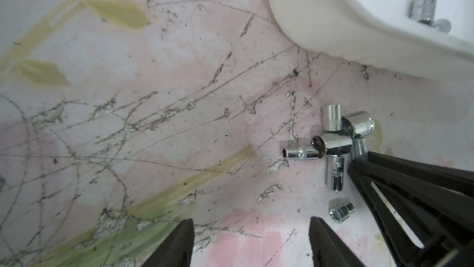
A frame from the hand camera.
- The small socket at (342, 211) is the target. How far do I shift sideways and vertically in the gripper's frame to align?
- To line the gripper up with the small socket at (342, 211) in its own frame, it should move 0.072 m right and 0.032 m down.
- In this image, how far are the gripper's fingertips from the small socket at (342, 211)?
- The distance separating the small socket at (342, 211) from the fingertips is 0.087 m.
